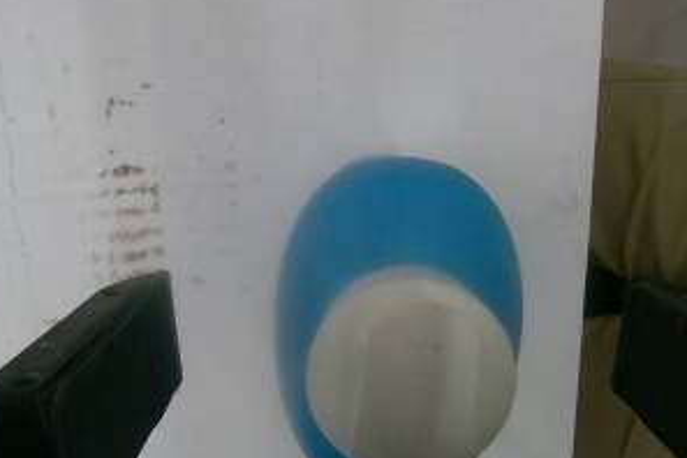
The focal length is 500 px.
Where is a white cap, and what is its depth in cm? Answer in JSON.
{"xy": [412, 385], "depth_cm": 6.9}
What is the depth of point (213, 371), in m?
0.27
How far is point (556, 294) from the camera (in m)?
0.26
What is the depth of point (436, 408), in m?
0.07
